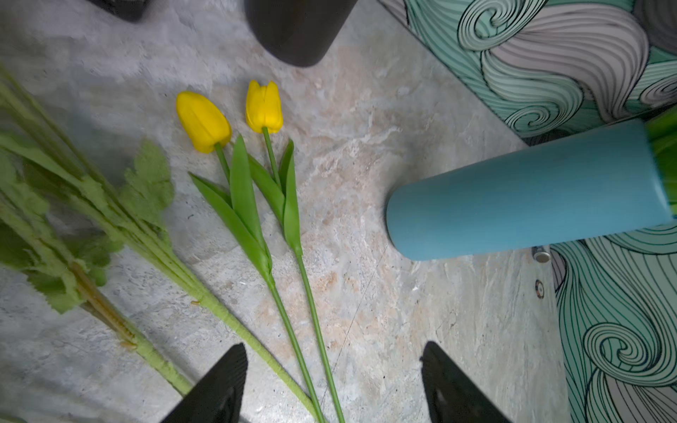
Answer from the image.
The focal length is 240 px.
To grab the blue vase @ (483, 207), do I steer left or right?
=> right
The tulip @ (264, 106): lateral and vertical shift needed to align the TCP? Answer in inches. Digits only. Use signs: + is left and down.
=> [2.6, -2.9]
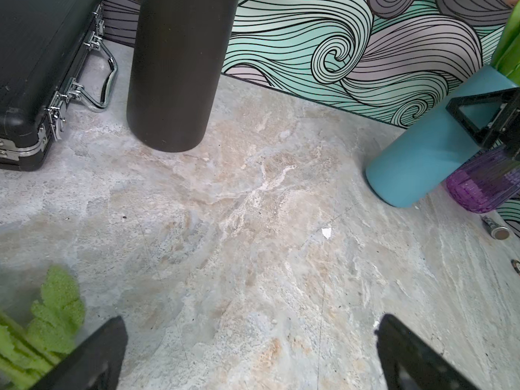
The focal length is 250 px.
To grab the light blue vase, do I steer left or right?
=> right
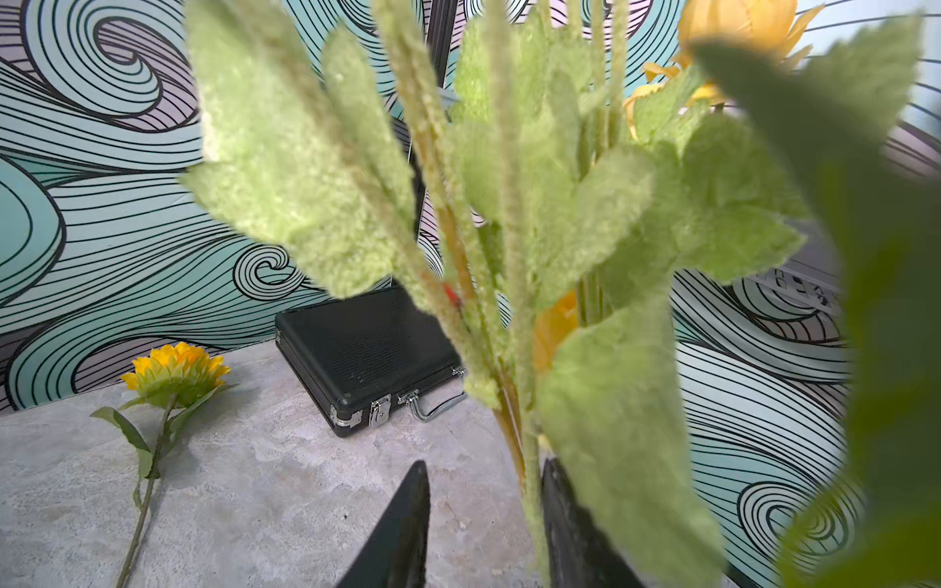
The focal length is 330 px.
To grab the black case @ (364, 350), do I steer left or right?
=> left
